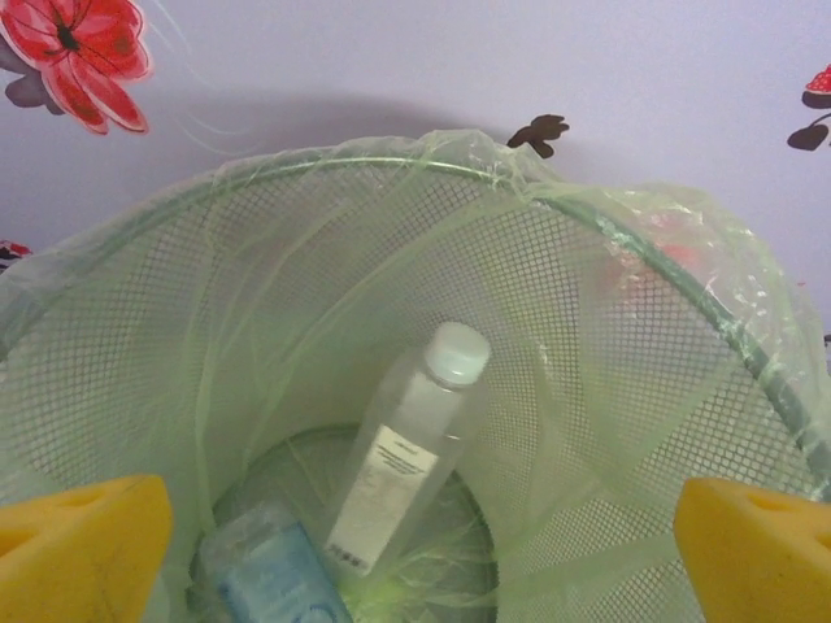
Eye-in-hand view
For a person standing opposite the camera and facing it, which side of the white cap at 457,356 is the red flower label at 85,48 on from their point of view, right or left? right
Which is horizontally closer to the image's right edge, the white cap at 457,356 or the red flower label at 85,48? the white cap
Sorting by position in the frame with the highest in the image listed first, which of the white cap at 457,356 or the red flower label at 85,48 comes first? the red flower label
